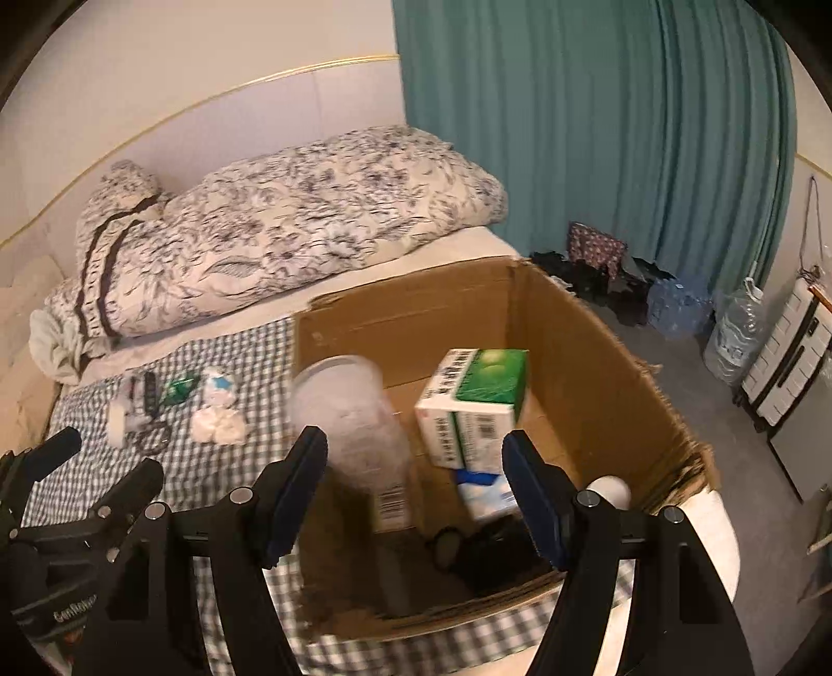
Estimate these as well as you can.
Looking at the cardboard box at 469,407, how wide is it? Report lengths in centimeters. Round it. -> About 8 cm.
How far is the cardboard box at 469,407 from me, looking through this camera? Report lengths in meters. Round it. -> It's roughly 0.24 m from the lens.
